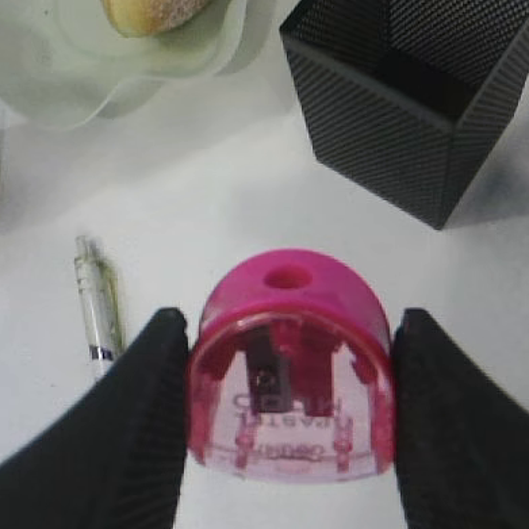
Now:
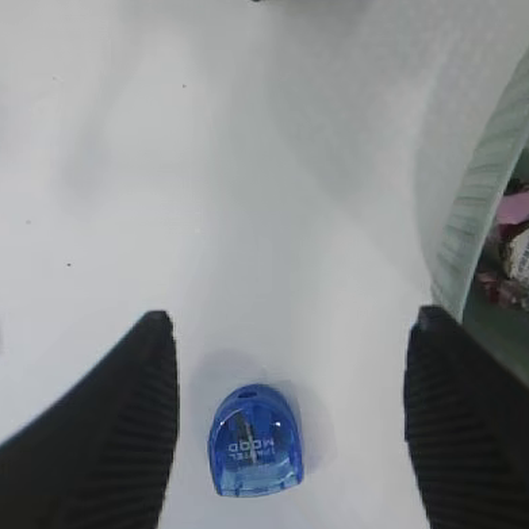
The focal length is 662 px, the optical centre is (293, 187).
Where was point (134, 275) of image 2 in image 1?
[308, 493]
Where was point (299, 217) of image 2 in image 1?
hidden
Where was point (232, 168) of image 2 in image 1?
hidden
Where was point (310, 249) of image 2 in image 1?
hidden
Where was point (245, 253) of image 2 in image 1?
hidden
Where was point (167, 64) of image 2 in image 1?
hidden
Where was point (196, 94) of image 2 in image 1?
hidden
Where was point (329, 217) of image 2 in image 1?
hidden
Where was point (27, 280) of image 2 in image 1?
[203, 487]
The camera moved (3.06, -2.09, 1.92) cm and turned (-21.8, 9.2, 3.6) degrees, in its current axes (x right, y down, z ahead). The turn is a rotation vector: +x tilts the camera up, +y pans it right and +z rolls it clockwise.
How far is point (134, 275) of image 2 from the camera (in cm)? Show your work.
Same point in image 1: (308, 493)
Lens distortion: small
Without the rotation = (308, 493) rotated by (21.8, -9.2, -3.6) degrees = (214, 224)
Disparity in x = 214 - 134 = 80 px
Pixels from centre = 214 - 293 = -79 px
Depth = (focal length * move right - pixels from centre * move ahead) / disparity = (662 * 3.06 - (-79) * 1.92) / 80 = (2025.72 - (-151.68)) / 80 = 2177.4 / 80 = 27.2 cm
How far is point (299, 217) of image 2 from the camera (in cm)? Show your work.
Same point in image 1: hidden, so can't triangulate
Depth: about 27.9 cm
